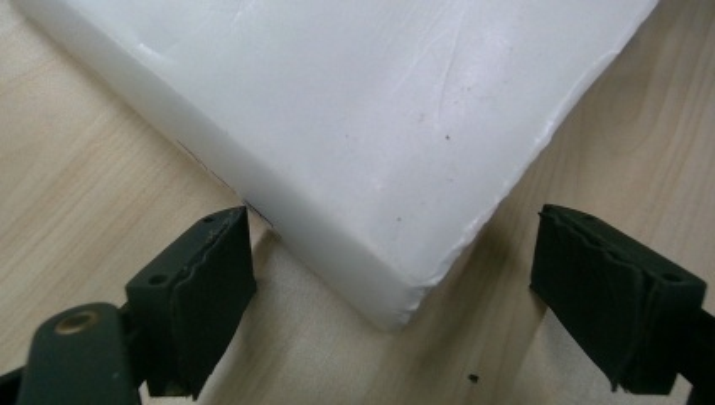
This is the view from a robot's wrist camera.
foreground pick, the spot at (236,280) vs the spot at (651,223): the spot at (236,280)
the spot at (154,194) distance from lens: 11.4 centimetres
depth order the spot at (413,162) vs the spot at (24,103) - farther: the spot at (24,103)
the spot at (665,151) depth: 12.4 centimetres
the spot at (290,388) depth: 9.2 centimetres
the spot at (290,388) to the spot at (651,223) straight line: 11.7 centimetres
